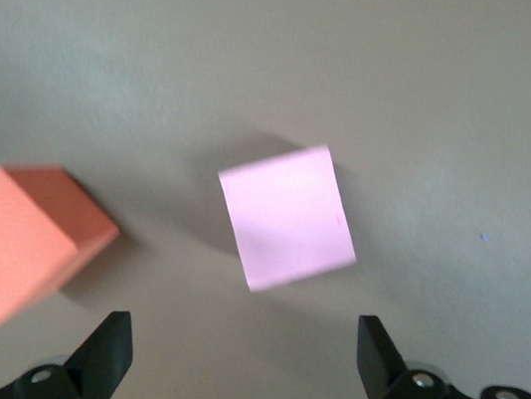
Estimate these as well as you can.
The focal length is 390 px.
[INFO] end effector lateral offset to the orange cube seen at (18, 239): 0.123 m to the left
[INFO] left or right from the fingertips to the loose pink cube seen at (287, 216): right
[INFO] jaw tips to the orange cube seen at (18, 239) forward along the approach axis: 0.042 m
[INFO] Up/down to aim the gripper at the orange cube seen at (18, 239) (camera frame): up
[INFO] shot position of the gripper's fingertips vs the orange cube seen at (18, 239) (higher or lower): lower
